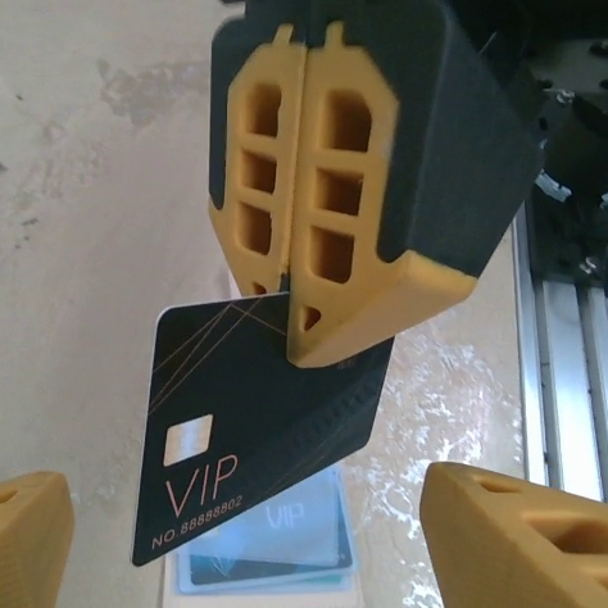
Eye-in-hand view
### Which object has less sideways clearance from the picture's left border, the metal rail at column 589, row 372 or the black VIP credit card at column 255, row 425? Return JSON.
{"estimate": "the black VIP credit card"}

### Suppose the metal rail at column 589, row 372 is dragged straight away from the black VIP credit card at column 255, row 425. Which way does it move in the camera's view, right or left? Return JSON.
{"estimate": "right"}

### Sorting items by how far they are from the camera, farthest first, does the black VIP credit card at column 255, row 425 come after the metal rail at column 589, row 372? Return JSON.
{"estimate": "yes"}

